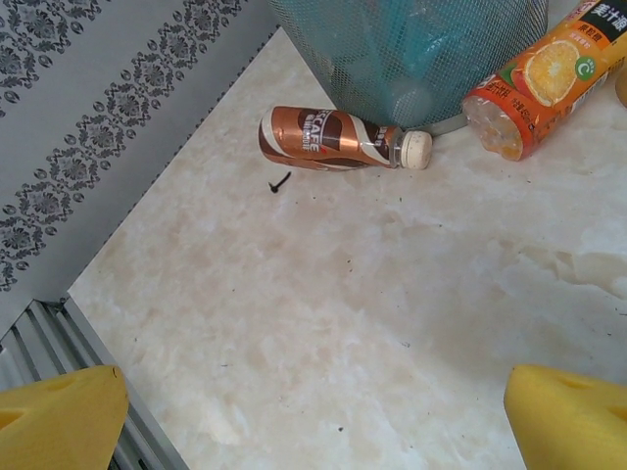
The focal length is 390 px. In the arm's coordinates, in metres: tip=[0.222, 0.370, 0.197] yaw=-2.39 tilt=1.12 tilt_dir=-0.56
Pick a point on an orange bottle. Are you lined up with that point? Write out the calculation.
Orange bottle: pixel (544, 83)
Going straight down, the gripper lands at: (460, 451)
Gap right in the picture ≈ 0.112 m
Gap up in the picture ≈ 0.213 m
Picture right, in the arm's axes = (cos(yaw), sin(yaw)) = (cos(-2.39), sin(-2.39)) = (-0.731, -0.683)
Picture up, in the arm's axes = (-sin(yaw), cos(yaw)) = (0.683, -0.731)
Move = gap right · picture right + gap up · picture up = 0.112 · (-0.731, -0.683) + 0.213 · (0.683, -0.731) = (0.064, -0.232) m
Target = tip + move = (0.222, 0.370) + (0.064, -0.232) = (0.286, 0.138) m
Length of the move = √(0.064² + (-0.232)²) = 0.241 m
Lined up (within 0.02 m)? 0.241 ≥ 0.02, so no
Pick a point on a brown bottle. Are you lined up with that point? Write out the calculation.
Brown bottle: pixel (328, 137)
Going straight down, the gripper lands at: (460, 451)
Gap right in the picture ≈ -0.052 m
Gap up in the picture ≈ 0.247 m
Picture right, in the arm's axes = (cos(yaw), sin(yaw)) = (cos(-2.39), sin(-2.39)) = (-0.731, -0.683)
Picture up, in the arm's axes = (-sin(yaw), cos(yaw)) = (0.683, -0.731)
Move = gap right · picture right + gap up · picture up = -0.052 · (-0.731, -0.683) + 0.247 · (0.683, -0.731) = (0.207, -0.145) m
Target = tip + move = (0.222, 0.370) + (0.207, -0.145) = (0.429, 0.225) m
Length of the move = √(0.207² + (-0.145)²) = 0.253 m
Lined up (within 0.02 m)? 0.253 ≥ 0.02, so no
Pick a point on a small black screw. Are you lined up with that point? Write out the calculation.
Small black screw: pixel (276, 187)
Going straight down, the gripper lands at: (460, 451)
Gap right in the picture ≈ -0.138 m
Gap up in the picture ≈ 0.260 m
Picture right, in the arm's axes = (cos(yaw), sin(yaw)) = (cos(-2.39), sin(-2.39)) = (-0.731, -0.683)
Picture up, in the arm's axes = (-sin(yaw), cos(yaw)) = (0.683, -0.731)
Move = gap right · picture right + gap up · picture up = -0.138 · (-0.731, -0.683) + 0.260 · (0.683, -0.731) = (0.278, -0.096) m
Target = tip + move = (0.222, 0.370) + (0.278, -0.096) = (0.500, 0.274) m
Length of the move = √(0.278² + (-0.096)²) = 0.294 m
Lined up (within 0.02 m)? 0.294 ≥ 0.02, so no
